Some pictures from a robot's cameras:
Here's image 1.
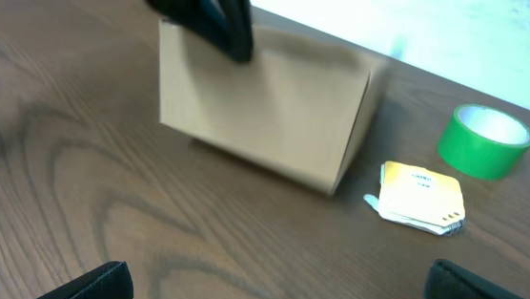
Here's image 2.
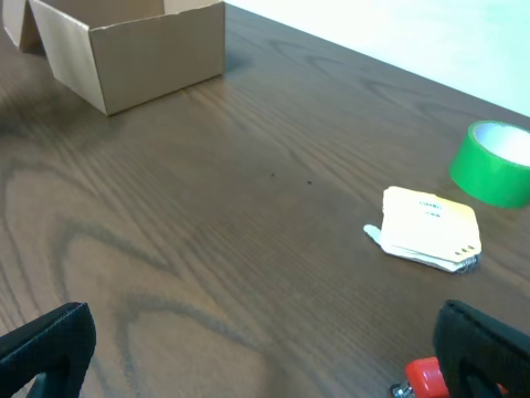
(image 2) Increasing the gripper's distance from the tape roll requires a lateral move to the left.
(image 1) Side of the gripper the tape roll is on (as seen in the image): right
